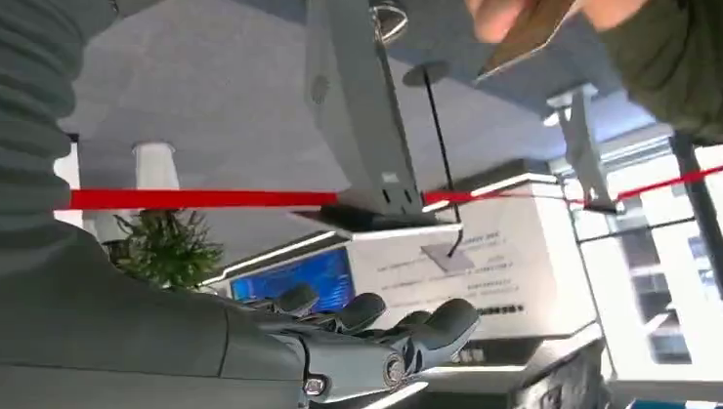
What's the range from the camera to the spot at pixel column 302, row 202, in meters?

1.38 m

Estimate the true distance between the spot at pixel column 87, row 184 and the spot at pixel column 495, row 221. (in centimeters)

425 cm

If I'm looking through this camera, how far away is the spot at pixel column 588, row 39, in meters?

2.47 m

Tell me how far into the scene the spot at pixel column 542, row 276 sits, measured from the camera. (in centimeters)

479 cm

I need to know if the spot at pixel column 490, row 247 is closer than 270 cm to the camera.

No

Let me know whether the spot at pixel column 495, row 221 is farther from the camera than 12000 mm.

No

